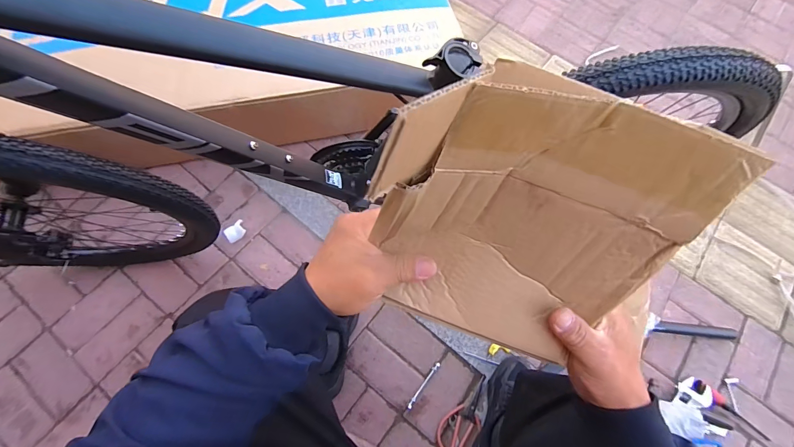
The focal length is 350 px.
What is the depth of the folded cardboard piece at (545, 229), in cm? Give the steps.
Edge pixels: (401, 108), (718, 219)
True size ≈ 25.8 cm
Size in the image = sqrt((718 - 401)^2 + (219 - 108)^2) = 336 px
Depth = focal length * true size / size in the image = 350 * 25.8 / 336 = 26.9 cm
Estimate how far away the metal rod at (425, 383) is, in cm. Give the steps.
Edge pixels: (439, 362), (406, 411)
True size ≈ 14.9 cm
Size in the image = sqrt((439 - 406)^2 + (411 - 362)^2) = 59 px
Depth = focal length * true size / size in the image = 350 * 14.9 / 59 = 88.4 cm
